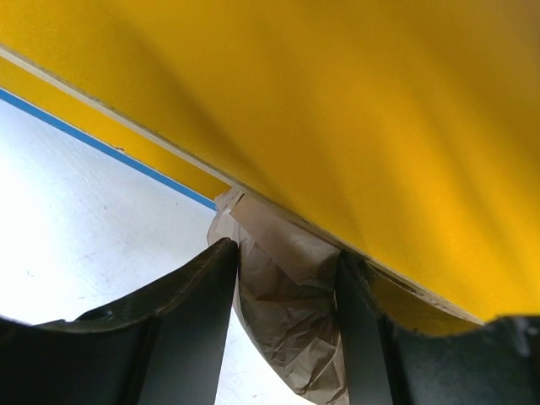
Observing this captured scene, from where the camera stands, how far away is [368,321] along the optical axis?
0.077 m

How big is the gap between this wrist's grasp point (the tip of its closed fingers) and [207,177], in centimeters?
8.8

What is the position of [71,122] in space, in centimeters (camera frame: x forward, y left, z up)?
(19.3, 10.1, 4.1)

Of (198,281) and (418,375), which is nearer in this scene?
(418,375)

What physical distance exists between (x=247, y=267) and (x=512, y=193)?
0.101 metres

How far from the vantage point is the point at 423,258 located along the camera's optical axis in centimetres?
11.3

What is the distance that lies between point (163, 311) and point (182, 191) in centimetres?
28.2

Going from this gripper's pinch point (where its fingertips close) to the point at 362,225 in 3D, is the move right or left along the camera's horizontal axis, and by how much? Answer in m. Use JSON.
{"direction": "right", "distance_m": 0.021}

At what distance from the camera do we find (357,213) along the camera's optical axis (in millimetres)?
103

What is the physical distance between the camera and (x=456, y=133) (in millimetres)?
115

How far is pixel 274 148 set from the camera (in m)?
0.092

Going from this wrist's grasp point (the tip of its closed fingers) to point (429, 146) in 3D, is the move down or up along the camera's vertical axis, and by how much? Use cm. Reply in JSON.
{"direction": "up", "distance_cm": 3.6}

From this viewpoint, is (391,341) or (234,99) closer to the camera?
(391,341)

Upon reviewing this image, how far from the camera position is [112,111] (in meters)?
0.079

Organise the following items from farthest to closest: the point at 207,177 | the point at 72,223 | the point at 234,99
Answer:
1. the point at 72,223
2. the point at 207,177
3. the point at 234,99

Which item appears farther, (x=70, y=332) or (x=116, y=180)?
(x=116, y=180)

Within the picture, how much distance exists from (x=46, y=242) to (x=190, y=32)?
297mm

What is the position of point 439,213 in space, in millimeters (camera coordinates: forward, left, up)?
(115, -55, -4)

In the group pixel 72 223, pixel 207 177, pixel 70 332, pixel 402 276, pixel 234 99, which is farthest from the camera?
pixel 72 223

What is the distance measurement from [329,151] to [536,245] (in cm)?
10.1

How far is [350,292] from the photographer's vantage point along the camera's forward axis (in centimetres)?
10.2

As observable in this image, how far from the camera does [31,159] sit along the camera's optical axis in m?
0.310

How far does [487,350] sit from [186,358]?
70 mm

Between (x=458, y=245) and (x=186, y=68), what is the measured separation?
0.101m

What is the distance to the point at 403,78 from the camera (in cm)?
10.6

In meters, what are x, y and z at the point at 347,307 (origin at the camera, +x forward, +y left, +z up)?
(0.106, -0.023, -0.031)

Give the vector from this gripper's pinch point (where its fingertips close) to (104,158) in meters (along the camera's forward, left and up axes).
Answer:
(0.180, 0.150, 0.057)
